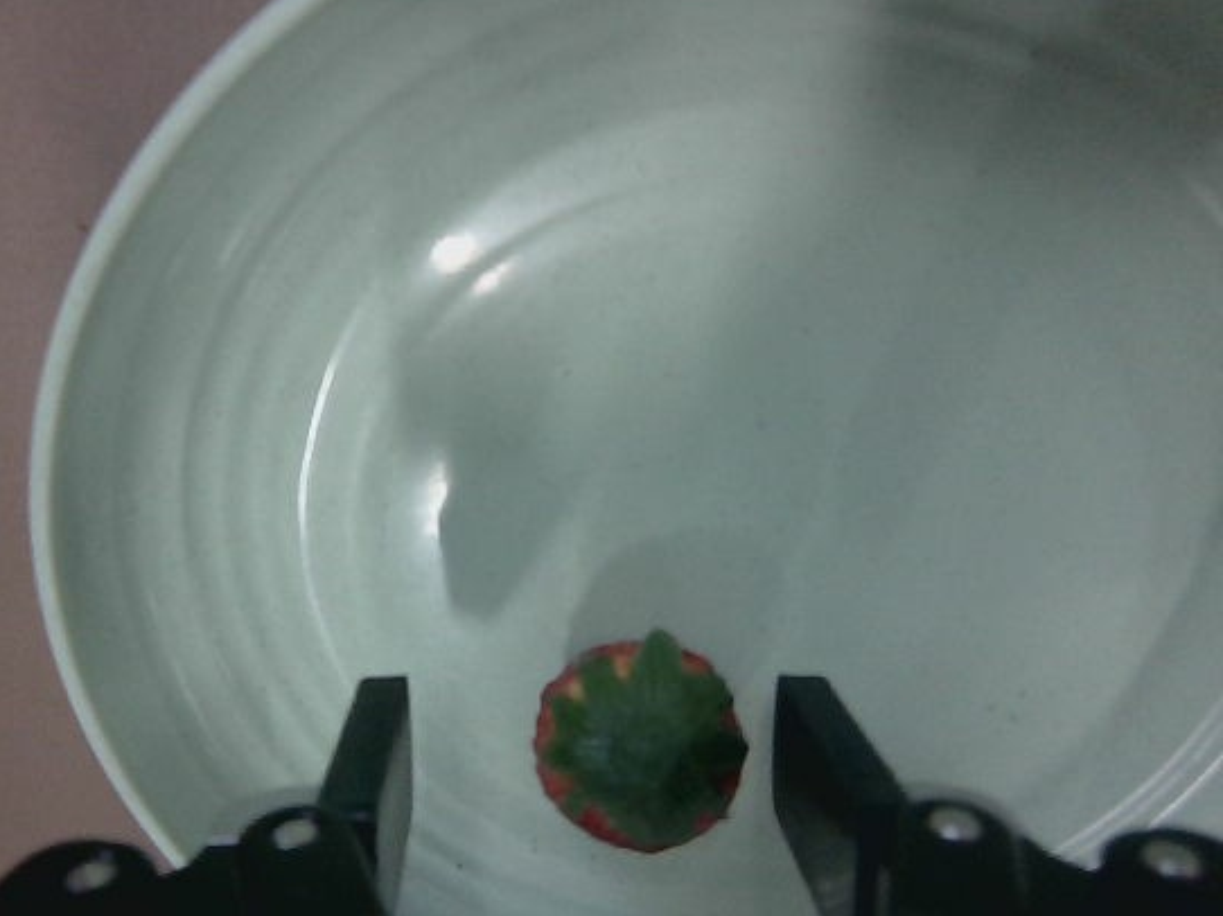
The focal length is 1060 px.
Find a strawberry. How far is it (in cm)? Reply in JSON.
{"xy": [639, 745], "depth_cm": 14.9}
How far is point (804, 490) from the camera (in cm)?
15.1
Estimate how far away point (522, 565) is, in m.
0.16
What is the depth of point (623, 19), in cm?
12.0
